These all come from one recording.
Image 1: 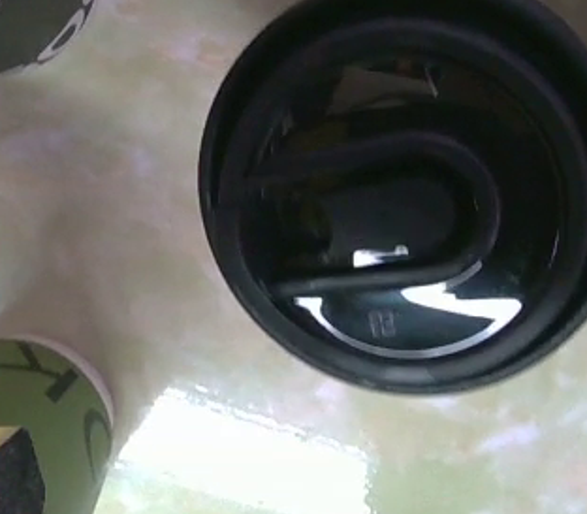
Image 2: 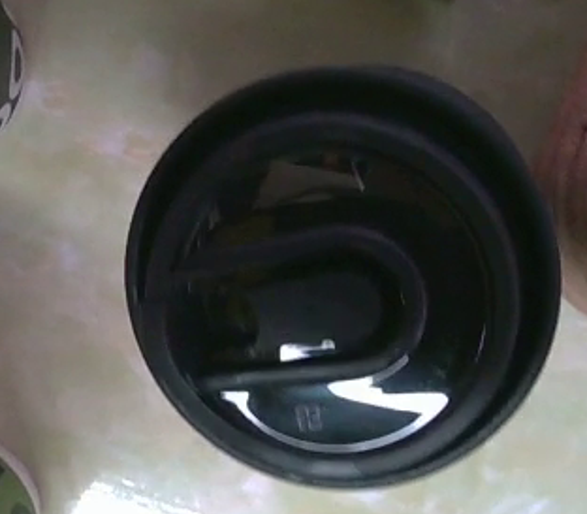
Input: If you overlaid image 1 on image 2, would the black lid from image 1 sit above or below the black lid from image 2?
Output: above
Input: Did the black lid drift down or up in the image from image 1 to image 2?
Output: down
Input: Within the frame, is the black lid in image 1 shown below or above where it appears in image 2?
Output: above
